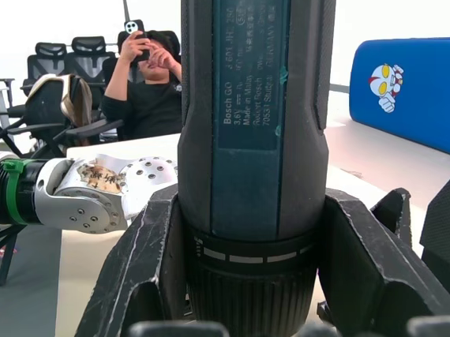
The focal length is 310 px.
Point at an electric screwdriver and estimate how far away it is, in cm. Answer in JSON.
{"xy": [258, 26], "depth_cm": 6.1}
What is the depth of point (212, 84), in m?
0.064
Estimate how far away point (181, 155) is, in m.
0.072
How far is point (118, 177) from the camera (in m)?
0.250
